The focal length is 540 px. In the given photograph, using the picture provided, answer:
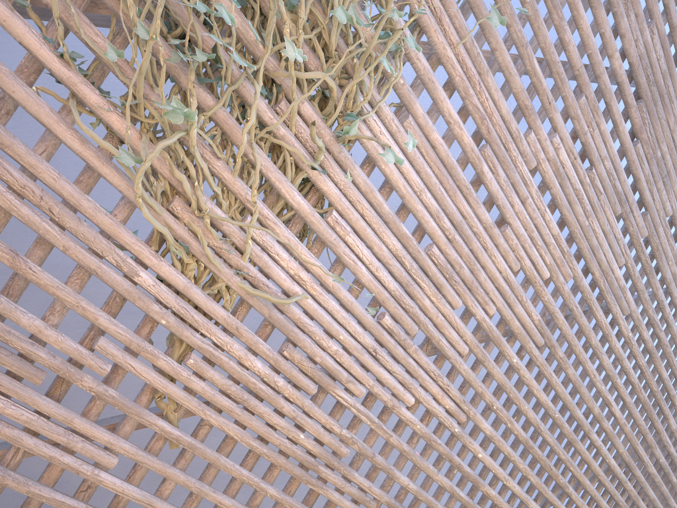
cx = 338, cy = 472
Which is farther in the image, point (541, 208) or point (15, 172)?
point (541, 208)

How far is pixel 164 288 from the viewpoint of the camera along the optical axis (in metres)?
1.11

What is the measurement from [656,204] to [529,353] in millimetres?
814

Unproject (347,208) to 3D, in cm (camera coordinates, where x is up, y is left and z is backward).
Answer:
(63, -2, -130)

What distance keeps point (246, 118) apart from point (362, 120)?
297mm

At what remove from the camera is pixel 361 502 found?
1.60 m

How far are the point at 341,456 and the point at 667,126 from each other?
1696mm

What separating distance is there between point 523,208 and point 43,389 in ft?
6.57

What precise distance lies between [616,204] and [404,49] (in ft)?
3.30

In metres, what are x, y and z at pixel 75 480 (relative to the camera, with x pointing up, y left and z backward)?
(-0.04, 1.21, -2.51)

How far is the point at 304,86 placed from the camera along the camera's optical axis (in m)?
1.15

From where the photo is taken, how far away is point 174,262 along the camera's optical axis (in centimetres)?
112

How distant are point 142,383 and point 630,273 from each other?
210 cm

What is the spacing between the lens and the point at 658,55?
70.7 inches

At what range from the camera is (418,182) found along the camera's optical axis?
4.56ft

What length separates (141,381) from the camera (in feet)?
8.26

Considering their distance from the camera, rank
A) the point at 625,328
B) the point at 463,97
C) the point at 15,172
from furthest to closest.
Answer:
1. the point at 625,328
2. the point at 463,97
3. the point at 15,172

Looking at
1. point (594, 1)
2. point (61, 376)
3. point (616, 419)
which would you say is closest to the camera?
point (61, 376)

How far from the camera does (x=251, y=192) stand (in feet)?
3.70

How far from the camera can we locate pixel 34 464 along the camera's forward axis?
2.41 m

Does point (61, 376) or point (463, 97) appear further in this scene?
point (463, 97)

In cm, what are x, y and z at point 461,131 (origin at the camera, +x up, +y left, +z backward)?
(89, -32, -143)

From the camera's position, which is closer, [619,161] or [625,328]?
[619,161]
